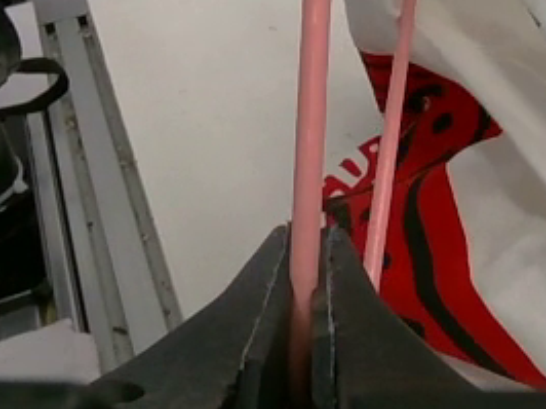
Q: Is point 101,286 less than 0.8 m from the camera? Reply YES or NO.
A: YES
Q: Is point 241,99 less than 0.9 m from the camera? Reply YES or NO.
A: YES
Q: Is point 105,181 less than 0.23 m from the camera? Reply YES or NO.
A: NO
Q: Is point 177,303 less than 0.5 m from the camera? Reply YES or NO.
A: YES
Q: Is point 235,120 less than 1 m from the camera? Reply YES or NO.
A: YES
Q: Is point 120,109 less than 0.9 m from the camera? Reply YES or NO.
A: YES
